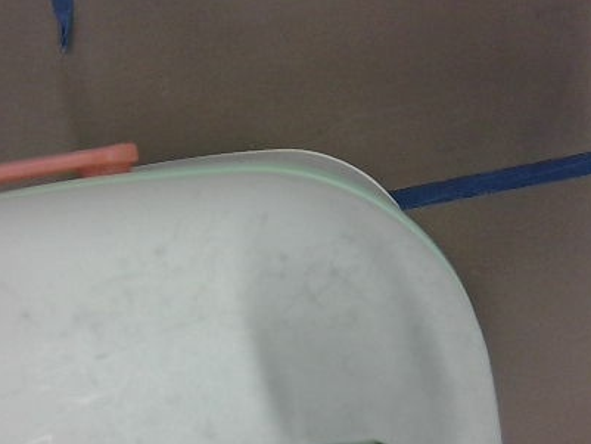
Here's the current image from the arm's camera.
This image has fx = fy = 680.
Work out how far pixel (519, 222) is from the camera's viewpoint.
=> That's 31.6 cm.
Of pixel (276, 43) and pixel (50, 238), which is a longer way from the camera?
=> That would be pixel (276, 43).
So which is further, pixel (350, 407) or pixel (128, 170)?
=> That would be pixel (128, 170).
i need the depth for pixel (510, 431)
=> That's 33.4 cm.
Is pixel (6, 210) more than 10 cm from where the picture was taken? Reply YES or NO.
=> YES
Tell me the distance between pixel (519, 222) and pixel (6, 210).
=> Straight line: 23.3 cm.
